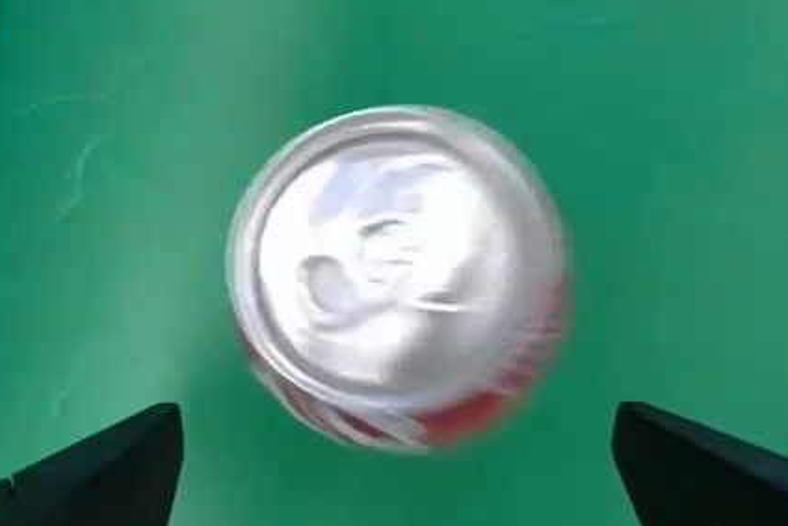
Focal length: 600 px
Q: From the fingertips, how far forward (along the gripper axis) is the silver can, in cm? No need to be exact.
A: ~2 centimeters
